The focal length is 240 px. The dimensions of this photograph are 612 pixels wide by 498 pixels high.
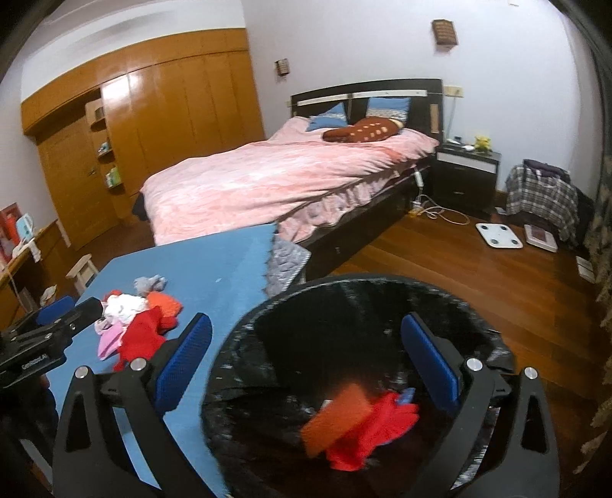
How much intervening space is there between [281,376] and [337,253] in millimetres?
882

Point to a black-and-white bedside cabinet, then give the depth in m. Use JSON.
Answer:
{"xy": [466, 172], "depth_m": 1.298}

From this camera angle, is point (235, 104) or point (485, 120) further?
point (235, 104)

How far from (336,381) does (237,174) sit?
0.959m

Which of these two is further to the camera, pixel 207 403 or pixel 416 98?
pixel 416 98

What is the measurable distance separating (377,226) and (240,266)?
105.3cm

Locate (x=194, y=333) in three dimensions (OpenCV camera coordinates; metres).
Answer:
(-0.049, 0.036, 0.089)

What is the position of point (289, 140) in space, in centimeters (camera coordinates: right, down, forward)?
(-16.7, -107.1, 207.8)

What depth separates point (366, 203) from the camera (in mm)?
1186

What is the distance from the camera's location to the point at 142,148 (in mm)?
2288

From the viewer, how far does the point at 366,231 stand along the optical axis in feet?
4.128

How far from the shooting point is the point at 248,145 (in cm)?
208.3

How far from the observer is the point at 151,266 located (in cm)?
50.4

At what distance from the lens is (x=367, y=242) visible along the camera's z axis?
4.291 ft

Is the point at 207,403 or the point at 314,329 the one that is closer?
the point at 207,403

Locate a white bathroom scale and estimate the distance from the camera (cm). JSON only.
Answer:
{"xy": [499, 236], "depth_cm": 114.6}

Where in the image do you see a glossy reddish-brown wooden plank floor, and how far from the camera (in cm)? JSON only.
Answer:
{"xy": [439, 261], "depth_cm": 110.6}

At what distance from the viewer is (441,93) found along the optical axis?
4.466 ft

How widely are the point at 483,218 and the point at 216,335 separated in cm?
180.0

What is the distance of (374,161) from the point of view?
114.0 cm
